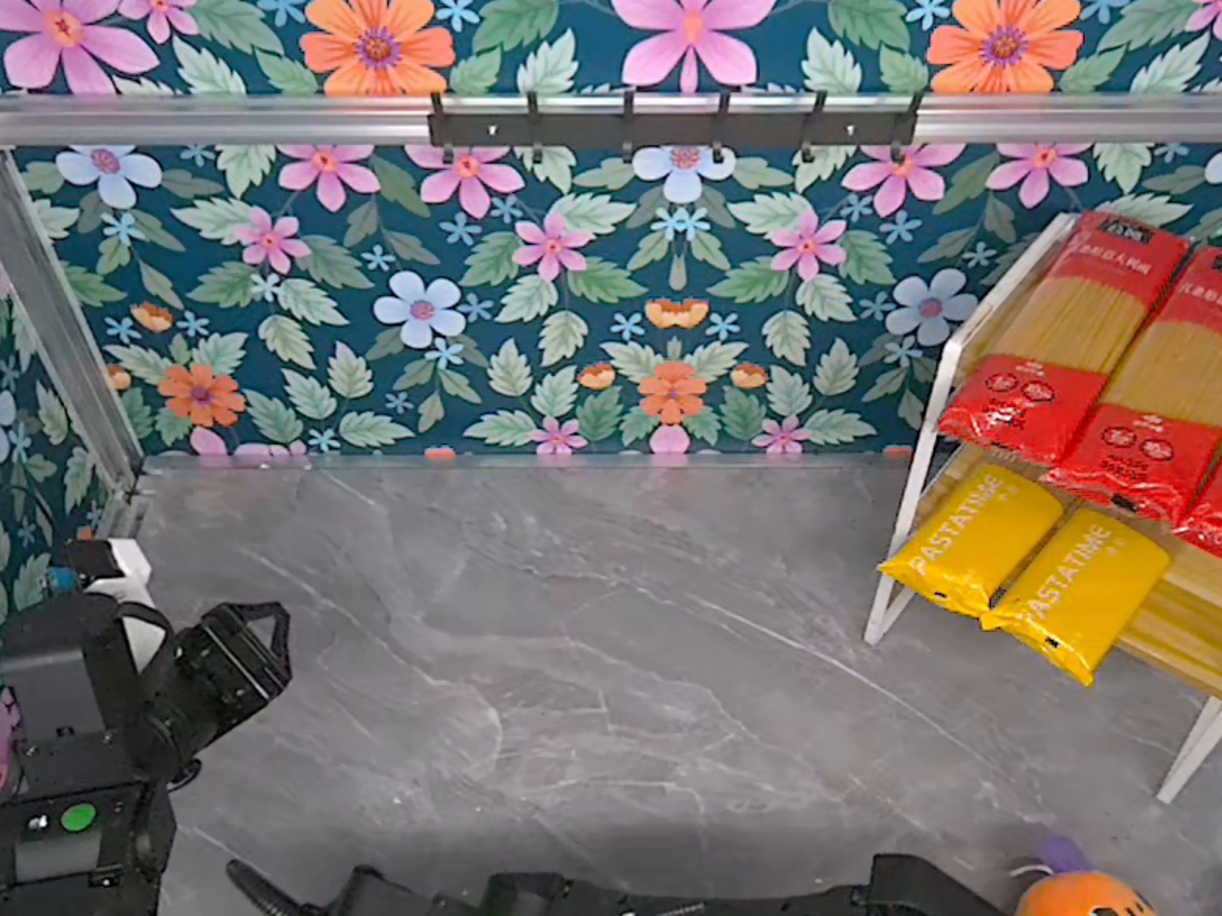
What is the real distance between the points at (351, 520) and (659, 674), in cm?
37.2
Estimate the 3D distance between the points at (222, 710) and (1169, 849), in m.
0.764
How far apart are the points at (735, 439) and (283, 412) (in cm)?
48.9
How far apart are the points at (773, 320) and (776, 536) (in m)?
0.216
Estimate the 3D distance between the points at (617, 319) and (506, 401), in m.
0.155
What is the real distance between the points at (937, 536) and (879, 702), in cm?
19.6
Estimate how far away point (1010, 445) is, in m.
0.764
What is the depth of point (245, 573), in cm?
115.6
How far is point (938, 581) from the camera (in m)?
0.906
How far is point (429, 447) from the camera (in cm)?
125.8
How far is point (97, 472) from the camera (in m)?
1.247
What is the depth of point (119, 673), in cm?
60.6
